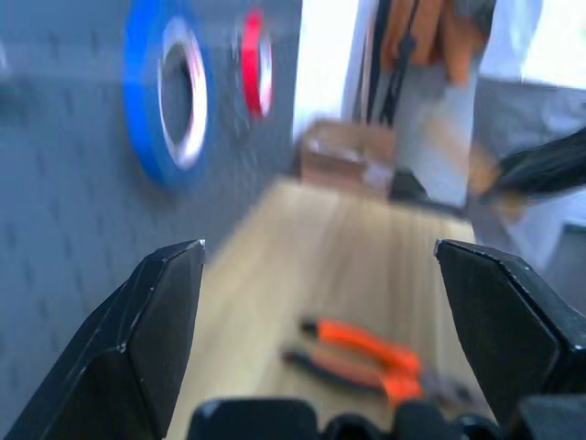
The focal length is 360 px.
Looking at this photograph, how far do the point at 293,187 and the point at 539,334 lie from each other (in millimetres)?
479

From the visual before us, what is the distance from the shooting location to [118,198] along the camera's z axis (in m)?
0.23

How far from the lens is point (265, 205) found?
0.49m

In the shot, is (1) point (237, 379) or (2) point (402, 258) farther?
(2) point (402, 258)

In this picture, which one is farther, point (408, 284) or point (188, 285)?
point (408, 284)

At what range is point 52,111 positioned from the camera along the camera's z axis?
0.554 ft

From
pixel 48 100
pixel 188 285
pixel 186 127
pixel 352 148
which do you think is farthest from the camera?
pixel 352 148

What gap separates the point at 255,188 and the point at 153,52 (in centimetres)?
28.6

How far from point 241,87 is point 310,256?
19.3 cm

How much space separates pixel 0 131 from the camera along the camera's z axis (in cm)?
14.9

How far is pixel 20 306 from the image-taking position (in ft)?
0.59

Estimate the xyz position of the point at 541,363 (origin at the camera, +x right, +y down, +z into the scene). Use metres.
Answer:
(0.045, 0.025, 0.064)

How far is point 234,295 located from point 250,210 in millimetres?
145

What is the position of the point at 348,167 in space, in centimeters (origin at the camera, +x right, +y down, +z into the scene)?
(14.6, -14.6, 94.6)

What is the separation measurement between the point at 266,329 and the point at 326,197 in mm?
248

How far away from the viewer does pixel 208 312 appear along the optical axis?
0.33m

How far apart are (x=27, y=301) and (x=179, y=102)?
15.2cm

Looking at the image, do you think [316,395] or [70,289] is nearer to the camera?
[70,289]

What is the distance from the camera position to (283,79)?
18.60 inches

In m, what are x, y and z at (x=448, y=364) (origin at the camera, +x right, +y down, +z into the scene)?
(0.132, 0.120, 0.303)

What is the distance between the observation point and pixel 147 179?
250mm

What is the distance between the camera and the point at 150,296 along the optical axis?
2.74 inches

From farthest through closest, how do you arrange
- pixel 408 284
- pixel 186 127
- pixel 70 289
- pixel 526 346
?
pixel 408 284 → pixel 186 127 → pixel 70 289 → pixel 526 346
